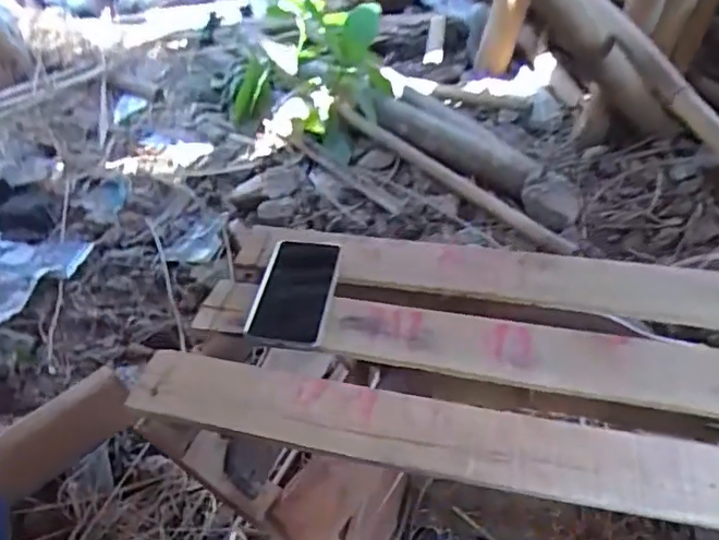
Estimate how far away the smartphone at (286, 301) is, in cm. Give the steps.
Opposite edges: (309, 242), (278, 346)
Real size across the line of sight ≈ 11.8 cm
Size in pixels = √((309 - 278)² + (346 - 242)²) = 109 px
Focal length ≈ 620 px
Depth = focal length × real size / size in pixels = 620 × 11.8 / 109 = 67.1 cm
